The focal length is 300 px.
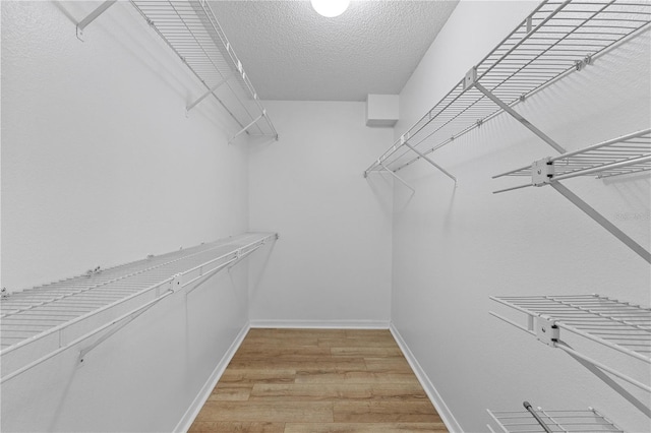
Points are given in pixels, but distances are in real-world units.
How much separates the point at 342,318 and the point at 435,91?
2.27 m

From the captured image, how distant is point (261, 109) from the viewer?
209 cm

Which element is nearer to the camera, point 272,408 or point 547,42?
point 547,42

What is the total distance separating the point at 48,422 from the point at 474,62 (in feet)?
6.75

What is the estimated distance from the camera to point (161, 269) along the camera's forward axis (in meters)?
1.08

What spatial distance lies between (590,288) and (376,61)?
2036 mm

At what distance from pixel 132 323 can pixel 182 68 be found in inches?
49.9

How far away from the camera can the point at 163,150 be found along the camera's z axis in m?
1.45

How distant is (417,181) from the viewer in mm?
2336

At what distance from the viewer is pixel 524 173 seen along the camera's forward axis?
87 cm

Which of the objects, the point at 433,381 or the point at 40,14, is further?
the point at 433,381

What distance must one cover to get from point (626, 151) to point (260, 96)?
2850mm

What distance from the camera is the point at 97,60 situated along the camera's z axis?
3.32ft

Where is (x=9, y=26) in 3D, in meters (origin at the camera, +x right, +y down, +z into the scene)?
(-0.76, -0.46, 0.73)

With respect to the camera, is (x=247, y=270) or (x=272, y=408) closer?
(x=272, y=408)

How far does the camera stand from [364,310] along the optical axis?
10.3 ft

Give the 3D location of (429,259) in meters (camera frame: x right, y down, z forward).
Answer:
(0.71, 0.30, 2.08)

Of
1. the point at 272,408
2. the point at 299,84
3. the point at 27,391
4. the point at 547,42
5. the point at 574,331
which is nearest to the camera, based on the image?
the point at 574,331

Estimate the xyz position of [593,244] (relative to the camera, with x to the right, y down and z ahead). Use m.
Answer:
(0.74, 0.08, 0.84)

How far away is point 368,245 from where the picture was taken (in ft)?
10.3

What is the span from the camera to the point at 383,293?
3.15 metres

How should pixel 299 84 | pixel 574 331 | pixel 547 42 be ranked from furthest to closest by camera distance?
1. pixel 299 84
2. pixel 547 42
3. pixel 574 331

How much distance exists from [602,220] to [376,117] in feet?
8.15
